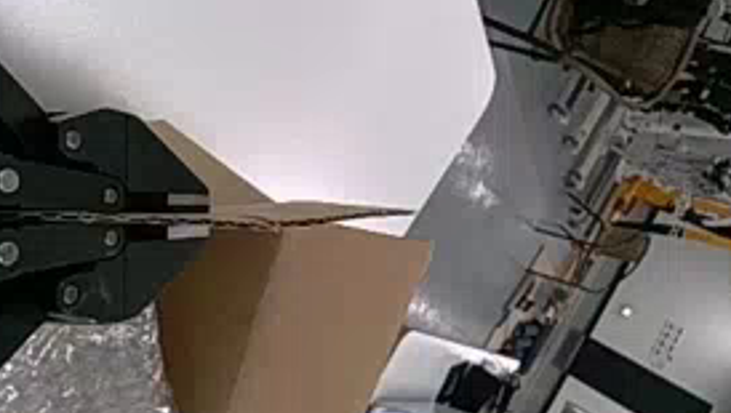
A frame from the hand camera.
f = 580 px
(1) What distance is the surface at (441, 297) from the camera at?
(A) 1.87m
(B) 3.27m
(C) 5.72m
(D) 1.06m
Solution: (B) 3.27m
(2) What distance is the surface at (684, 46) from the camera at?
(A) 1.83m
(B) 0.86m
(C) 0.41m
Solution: (A) 1.83m
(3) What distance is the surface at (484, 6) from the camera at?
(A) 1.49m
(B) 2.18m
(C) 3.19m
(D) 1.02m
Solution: (B) 2.18m
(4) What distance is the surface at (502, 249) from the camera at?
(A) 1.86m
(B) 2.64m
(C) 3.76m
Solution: (C) 3.76m
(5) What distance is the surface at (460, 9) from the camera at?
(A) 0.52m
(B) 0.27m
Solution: (A) 0.52m
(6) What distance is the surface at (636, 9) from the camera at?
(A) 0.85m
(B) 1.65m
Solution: (B) 1.65m
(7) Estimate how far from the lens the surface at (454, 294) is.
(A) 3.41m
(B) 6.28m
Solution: (A) 3.41m
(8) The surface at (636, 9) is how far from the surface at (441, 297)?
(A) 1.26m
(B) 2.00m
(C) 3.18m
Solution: (B) 2.00m
